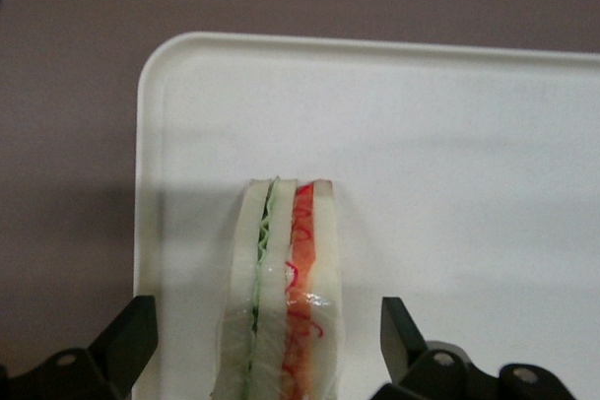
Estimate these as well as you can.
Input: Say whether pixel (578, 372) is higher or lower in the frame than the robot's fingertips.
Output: lower
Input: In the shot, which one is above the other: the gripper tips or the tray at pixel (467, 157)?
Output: the tray at pixel (467, 157)
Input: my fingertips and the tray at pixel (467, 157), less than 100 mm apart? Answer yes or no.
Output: no
